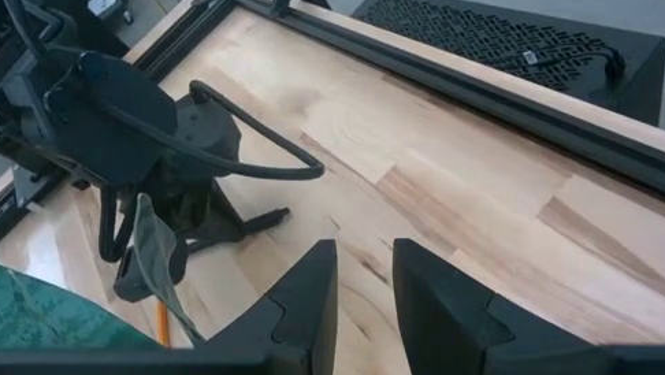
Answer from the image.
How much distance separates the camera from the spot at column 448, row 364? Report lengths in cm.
7.8cm

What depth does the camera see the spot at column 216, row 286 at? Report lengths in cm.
39.5cm

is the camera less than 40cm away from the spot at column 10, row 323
yes

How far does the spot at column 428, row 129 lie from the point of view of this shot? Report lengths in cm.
37.6cm

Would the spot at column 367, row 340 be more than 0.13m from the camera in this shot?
yes

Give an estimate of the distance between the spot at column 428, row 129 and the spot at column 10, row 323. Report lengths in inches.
12.2in

